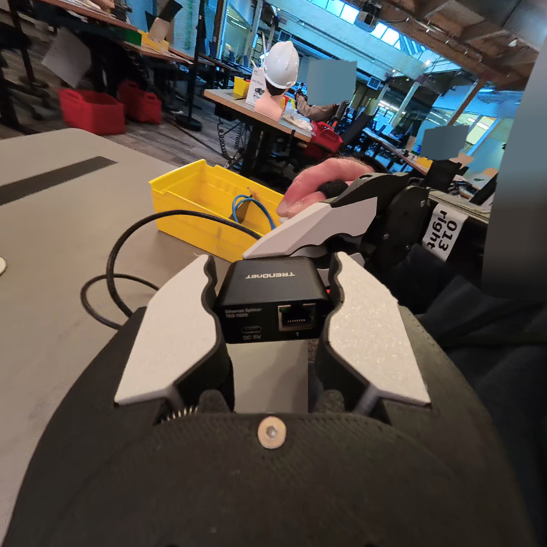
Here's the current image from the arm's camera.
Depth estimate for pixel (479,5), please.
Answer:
296.0 cm
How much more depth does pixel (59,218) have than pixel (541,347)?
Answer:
20.8 cm
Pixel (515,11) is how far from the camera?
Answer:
290.7 cm
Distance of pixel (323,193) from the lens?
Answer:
17.3 cm
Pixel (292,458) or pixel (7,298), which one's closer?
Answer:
pixel (292,458)
